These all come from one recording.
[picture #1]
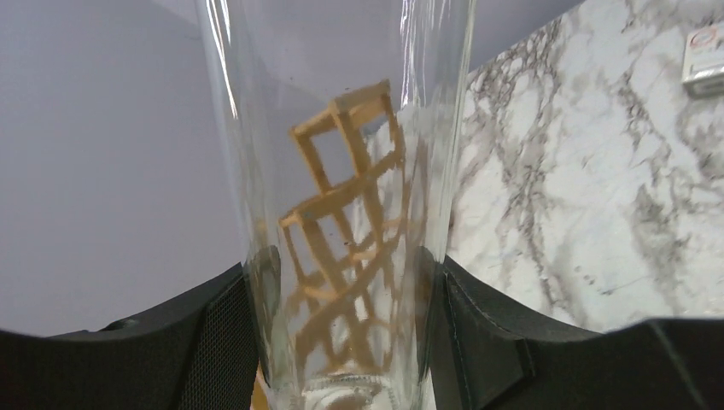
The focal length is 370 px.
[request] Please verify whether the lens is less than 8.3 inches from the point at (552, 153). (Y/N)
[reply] N
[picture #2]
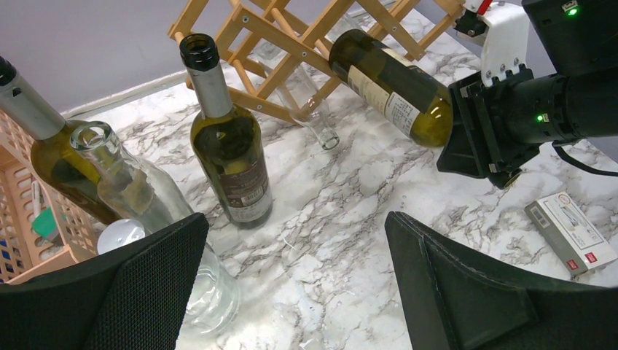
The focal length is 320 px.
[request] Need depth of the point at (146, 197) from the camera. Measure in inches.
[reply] approximately 11.3 inches
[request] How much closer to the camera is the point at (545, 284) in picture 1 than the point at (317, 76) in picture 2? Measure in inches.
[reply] 9.7 inches
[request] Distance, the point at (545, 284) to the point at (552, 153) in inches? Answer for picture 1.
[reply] approximately 6.4 inches
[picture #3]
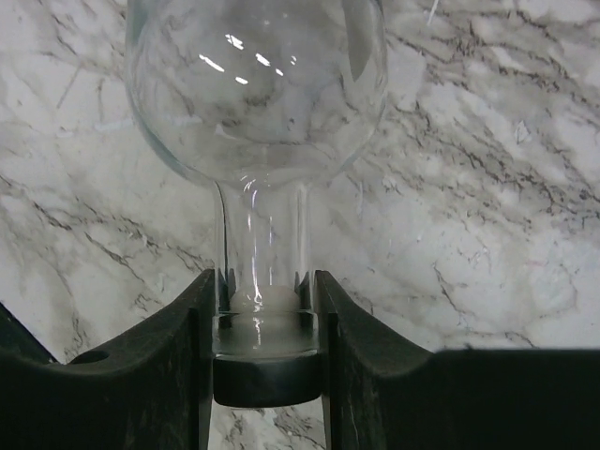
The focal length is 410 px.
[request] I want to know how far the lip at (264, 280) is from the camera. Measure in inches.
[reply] approximately 5.1 inches
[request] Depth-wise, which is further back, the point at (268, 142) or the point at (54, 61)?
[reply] the point at (54, 61)
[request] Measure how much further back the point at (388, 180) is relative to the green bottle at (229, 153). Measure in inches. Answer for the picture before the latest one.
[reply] approximately 8.1 inches
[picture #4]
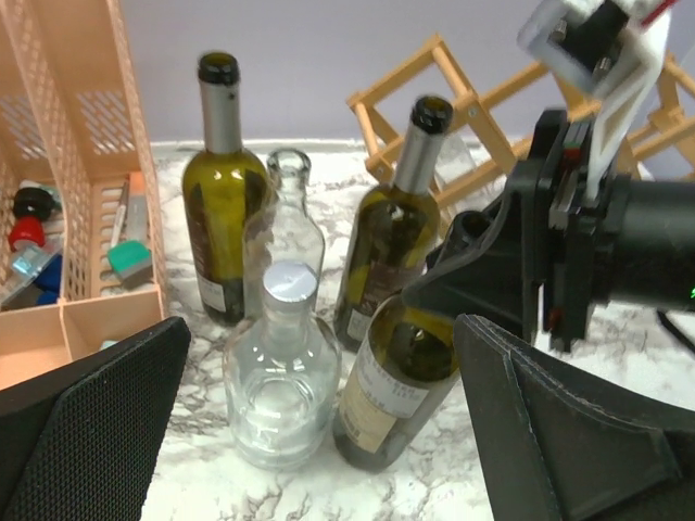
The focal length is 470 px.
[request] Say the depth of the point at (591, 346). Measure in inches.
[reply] approximately 22.4 inches
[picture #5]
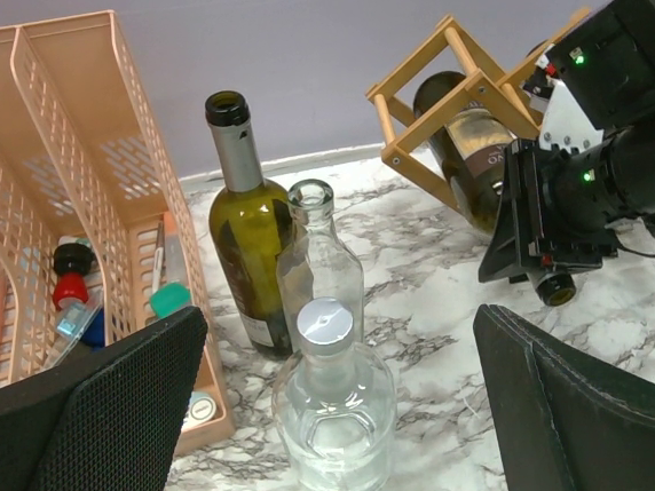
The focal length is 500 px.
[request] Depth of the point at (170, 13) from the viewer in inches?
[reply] approximately 22.9 inches
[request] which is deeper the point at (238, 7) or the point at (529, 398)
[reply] the point at (238, 7)
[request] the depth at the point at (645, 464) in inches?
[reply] approximately 2.4 inches
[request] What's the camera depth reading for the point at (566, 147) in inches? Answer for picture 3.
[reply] approximately 8.0 inches
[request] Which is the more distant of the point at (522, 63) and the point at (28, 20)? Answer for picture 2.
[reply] the point at (28, 20)
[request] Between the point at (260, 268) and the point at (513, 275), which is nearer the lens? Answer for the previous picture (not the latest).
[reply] the point at (513, 275)
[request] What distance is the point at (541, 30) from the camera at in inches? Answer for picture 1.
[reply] approximately 21.3 inches
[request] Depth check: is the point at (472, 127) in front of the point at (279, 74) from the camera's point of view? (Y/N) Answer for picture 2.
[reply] Y
